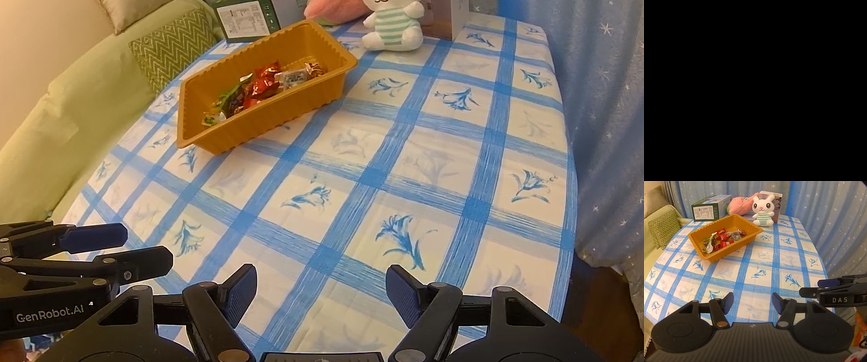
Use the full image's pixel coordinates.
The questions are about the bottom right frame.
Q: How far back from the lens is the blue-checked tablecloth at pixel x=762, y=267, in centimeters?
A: 38.1 centimeters
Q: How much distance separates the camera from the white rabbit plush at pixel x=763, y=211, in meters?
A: 0.492 meters
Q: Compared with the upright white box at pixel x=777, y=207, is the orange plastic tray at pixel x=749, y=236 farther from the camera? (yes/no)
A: no
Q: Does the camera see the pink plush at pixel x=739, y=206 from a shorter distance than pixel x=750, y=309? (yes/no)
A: no
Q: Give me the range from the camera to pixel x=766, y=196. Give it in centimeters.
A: 48.9 centimeters
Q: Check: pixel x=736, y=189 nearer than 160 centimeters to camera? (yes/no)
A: yes
